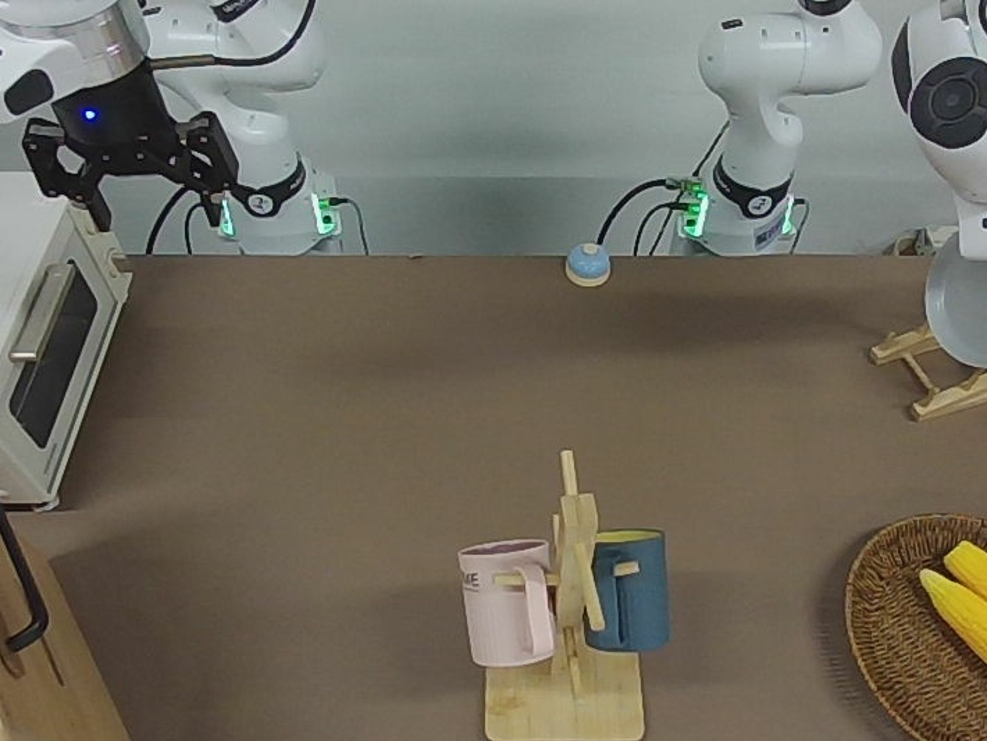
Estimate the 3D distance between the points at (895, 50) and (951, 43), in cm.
7.0
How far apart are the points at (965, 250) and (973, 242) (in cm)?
1.1
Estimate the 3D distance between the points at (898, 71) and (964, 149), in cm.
11.9
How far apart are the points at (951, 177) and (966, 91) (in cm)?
8.3
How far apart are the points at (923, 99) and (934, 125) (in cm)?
2.5
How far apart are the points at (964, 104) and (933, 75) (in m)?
0.038
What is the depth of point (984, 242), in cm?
80.7
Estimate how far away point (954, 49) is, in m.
0.710
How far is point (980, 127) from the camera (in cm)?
68.7
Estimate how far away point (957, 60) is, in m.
0.695
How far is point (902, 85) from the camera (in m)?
0.770
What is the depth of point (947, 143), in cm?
70.4
